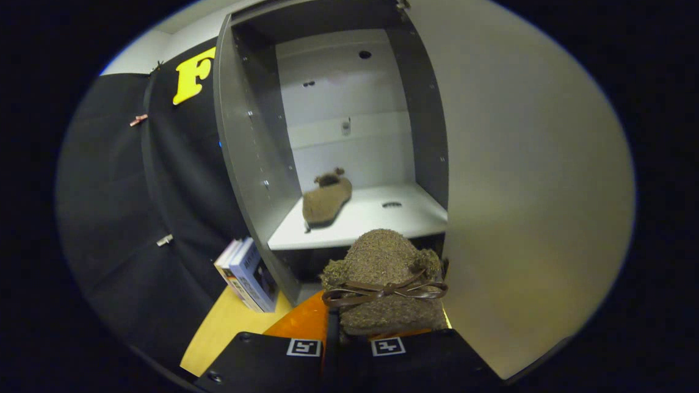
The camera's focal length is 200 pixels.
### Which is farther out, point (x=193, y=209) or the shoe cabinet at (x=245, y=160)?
point (x=193, y=209)

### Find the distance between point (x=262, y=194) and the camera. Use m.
roughly 0.360 metres

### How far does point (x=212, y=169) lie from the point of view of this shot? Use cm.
roughly 65.2 centimetres

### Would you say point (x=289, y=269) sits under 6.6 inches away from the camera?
no

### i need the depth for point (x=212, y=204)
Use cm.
roughly 69.4 centimetres

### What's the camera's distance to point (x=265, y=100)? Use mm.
roughly 391 millimetres

